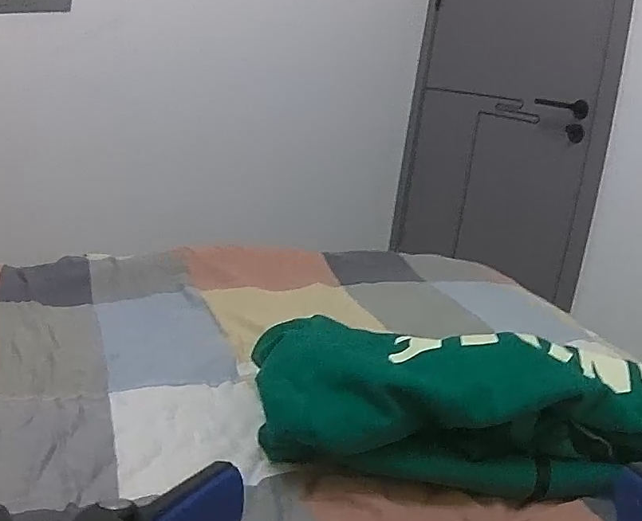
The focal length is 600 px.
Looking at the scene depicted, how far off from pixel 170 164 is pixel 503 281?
4.283 ft

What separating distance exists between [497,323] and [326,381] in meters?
0.470

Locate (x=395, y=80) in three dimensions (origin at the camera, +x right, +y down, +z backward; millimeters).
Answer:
(273, -712, -2272)

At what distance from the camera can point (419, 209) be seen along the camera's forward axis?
7.617 feet

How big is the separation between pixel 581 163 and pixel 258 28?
3.861ft

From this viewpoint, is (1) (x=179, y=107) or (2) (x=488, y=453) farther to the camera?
(1) (x=179, y=107)

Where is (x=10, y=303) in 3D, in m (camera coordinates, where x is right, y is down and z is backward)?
(-0.479, 0.051, -0.831)

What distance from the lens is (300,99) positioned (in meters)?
2.146

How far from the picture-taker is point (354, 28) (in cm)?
213.6

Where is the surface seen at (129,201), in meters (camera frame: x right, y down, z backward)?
(-0.664, -0.214, -2.000)

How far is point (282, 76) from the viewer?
208.6 cm

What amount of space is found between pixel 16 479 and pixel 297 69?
1848mm

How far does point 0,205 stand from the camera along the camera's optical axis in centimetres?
180.7

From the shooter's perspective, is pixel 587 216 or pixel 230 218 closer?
pixel 587 216

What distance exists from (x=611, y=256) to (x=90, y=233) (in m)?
1.644

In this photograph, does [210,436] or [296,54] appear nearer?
[210,436]

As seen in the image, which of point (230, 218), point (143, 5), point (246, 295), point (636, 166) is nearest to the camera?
point (246, 295)

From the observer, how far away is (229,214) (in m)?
2.172

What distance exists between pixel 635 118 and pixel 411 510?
1.239 meters

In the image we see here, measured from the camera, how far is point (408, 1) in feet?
7.147

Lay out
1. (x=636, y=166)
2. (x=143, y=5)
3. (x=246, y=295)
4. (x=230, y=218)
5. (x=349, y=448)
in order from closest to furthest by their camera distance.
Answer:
(x=349, y=448)
(x=246, y=295)
(x=636, y=166)
(x=143, y=5)
(x=230, y=218)

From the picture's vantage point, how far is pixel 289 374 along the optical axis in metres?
0.573

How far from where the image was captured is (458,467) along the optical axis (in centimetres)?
53.7
